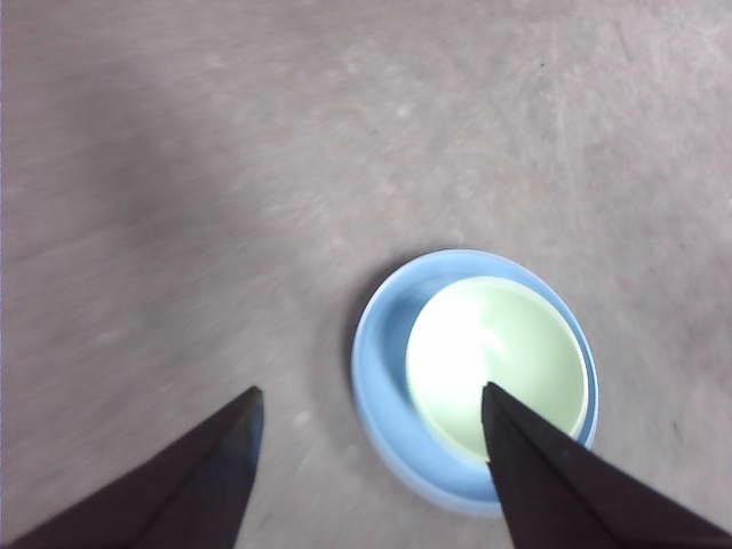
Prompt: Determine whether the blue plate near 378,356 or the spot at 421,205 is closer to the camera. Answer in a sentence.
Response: Of the blue plate near 378,356 and the spot at 421,205, the camera is closer to the blue plate near 378,356.

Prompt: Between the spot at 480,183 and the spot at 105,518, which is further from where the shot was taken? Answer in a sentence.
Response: In this photo, of the spot at 105,518 and the spot at 480,183, the more distant one is the spot at 480,183.

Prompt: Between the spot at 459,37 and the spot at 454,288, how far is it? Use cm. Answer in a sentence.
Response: The segment joining the spot at 454,288 and the spot at 459,37 has a length of 32 centimeters.

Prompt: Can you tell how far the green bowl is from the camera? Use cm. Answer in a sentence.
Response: Relative to the camera, the green bowl sits at a depth of 43 centimeters.

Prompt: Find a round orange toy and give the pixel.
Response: This photo doesn't show any round orange toy.

